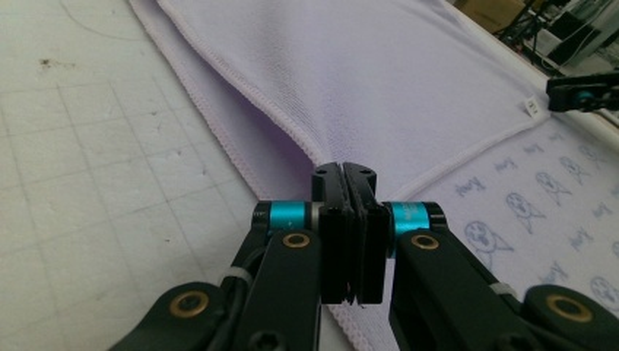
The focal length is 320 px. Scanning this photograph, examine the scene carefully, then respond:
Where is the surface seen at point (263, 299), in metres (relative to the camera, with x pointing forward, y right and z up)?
(0.055, -0.008, -0.021)

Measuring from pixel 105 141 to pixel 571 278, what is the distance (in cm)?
24.6

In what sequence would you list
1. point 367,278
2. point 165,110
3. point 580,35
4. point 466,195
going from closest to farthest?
point 367,278
point 165,110
point 466,195
point 580,35

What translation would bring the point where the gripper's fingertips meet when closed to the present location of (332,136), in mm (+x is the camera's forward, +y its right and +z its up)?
(66, 3, 29)

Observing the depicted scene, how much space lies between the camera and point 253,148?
0.496 ft

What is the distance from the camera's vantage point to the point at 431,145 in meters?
0.213

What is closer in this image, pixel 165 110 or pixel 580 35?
pixel 165 110

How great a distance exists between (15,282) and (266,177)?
0.090m

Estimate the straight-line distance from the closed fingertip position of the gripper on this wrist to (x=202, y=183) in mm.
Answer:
57

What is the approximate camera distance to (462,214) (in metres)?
0.179

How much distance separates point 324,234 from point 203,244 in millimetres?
57

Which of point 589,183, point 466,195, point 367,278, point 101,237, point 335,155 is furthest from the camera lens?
point 589,183

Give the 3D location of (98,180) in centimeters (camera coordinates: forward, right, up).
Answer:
(11.7, -7.9, -0.2)

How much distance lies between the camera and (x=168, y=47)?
17.8cm

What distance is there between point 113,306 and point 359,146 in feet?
0.449

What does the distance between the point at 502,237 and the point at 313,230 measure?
14.6 cm

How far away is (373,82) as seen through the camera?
236 mm

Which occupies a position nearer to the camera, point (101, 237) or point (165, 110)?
point (101, 237)

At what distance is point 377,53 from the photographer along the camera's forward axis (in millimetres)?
268

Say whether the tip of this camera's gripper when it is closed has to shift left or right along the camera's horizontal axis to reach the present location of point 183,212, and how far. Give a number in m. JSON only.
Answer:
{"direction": "left", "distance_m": 0.058}

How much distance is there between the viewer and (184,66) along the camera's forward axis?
0.173 m

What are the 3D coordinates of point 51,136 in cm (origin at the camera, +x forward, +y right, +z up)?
(12.1, -10.0, 1.5)

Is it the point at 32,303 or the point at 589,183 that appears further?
the point at 589,183

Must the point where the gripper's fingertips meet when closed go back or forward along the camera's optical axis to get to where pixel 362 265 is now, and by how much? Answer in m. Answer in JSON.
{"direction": "back", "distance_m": 0.034}

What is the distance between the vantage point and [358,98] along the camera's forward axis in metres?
0.216

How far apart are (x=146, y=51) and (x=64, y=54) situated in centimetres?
3.6

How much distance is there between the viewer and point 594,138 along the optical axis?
0.332 meters
